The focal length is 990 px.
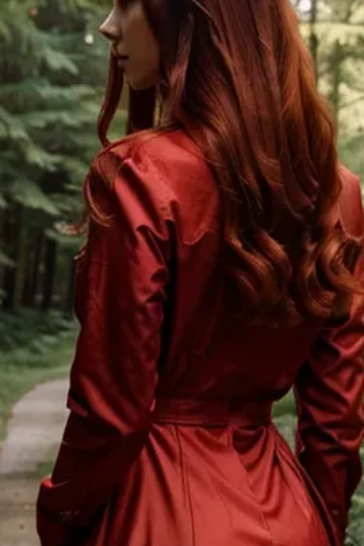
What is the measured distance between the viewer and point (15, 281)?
27460mm

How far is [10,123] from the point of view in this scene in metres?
14.1

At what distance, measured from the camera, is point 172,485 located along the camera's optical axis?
1937mm

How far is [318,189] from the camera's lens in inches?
79.1

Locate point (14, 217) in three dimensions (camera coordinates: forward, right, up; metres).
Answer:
(26.17, -4.43, 1.46)

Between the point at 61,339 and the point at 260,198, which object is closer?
the point at 260,198

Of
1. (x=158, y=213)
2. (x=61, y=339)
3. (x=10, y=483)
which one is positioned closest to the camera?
(x=158, y=213)

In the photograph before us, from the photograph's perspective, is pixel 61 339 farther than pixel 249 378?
Yes

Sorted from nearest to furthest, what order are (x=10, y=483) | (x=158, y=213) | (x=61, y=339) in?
(x=158, y=213)
(x=10, y=483)
(x=61, y=339)

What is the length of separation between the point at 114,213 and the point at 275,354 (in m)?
0.48

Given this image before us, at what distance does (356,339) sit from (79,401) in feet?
2.39

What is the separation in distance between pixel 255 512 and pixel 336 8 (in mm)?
17234

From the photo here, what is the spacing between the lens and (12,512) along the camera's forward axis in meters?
7.93

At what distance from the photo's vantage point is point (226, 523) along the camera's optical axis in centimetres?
192

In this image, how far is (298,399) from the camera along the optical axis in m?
2.31

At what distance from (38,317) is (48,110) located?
32.0 feet

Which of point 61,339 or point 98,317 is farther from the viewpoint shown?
point 61,339

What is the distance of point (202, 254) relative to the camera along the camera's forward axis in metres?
1.87

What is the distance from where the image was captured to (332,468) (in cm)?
226

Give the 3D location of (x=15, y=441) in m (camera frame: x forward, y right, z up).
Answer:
(11.36, -1.92, -1.94)

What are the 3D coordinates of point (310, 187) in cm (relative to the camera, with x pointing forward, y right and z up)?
(199, 26, 17)

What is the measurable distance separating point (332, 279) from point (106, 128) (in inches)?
25.5

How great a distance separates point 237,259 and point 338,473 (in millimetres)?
682
